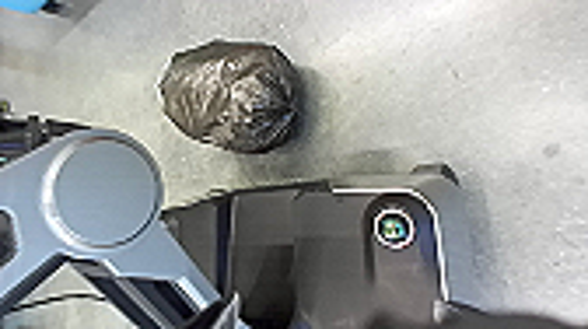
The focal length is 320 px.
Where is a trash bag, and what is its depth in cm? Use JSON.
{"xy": [229, 85], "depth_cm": 68.2}
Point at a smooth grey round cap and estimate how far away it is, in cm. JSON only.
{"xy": [103, 187], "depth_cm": 31.4}
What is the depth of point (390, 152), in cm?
70.7
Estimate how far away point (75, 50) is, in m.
1.517
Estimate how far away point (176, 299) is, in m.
0.384
